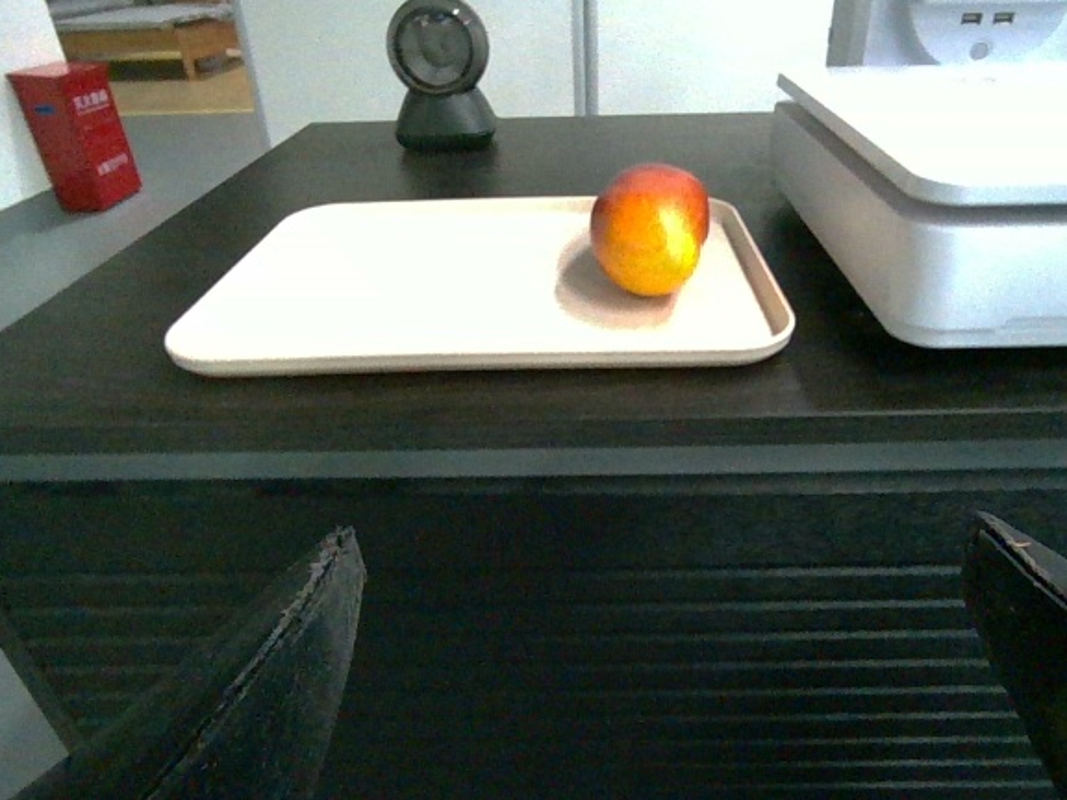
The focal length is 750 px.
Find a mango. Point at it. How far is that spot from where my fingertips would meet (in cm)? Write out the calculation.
Where the fingertips would meet: pixel (657, 540), depth ≈ 10.0 cm
Mango: pixel (649, 228), depth ≈ 37.6 cm
Forward = object depth - fingertip depth = 37.6 - 10.0 = 27.6 cm
Right of the fingertips ≈ 2.0 cm
Down from the fingertips ≈ -9.5 cm
Distance = √(forward² + right² + down²) = √(27.6² + 2.0² + (-9.5)²) = 29.3 cm
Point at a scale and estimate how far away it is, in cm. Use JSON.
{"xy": [982, 226], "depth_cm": 29.6}
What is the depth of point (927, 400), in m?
0.32
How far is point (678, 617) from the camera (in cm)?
35.9
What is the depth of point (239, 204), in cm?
59.0
